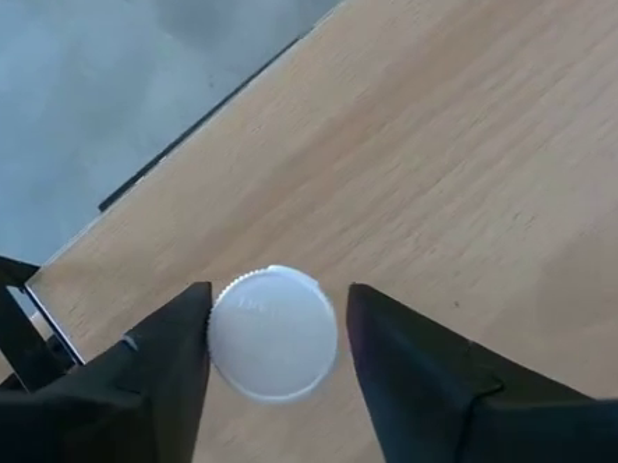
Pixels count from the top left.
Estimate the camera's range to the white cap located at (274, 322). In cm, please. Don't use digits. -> Nine centimetres
